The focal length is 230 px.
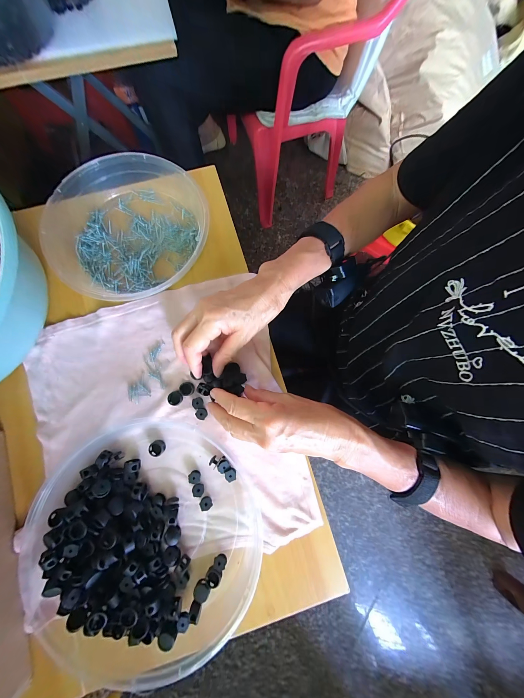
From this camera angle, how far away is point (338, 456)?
0.744 ft

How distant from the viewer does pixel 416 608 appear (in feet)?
2.298

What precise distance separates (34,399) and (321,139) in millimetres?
1172

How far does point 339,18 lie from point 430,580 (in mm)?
1451

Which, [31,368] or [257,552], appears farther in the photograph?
[31,368]

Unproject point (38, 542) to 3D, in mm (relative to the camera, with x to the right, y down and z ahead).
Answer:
(-231, 200, 239)

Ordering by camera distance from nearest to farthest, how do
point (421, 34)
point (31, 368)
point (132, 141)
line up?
point (31, 368), point (421, 34), point (132, 141)

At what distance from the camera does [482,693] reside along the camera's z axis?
66.0 centimetres

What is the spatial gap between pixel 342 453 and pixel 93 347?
322 mm

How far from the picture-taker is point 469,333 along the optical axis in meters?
0.180

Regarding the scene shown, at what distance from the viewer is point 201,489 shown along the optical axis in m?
0.267

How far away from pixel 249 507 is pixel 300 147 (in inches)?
47.05

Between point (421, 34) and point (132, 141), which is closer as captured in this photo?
point (421, 34)

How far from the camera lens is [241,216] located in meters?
0.994

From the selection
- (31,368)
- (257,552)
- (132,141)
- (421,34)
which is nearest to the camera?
(257,552)

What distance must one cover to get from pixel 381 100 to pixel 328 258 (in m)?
0.880

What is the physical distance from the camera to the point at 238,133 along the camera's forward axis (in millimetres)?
957

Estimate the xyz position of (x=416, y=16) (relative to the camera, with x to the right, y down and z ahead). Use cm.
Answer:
(40.5, -87.2, 60.7)

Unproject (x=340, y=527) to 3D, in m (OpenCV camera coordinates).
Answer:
(0.251, 0.569, 0.739)

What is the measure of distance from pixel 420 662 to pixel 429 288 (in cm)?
111.7

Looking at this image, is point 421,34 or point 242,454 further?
point 421,34

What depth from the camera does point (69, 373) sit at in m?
0.292

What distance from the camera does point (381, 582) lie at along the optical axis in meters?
0.709
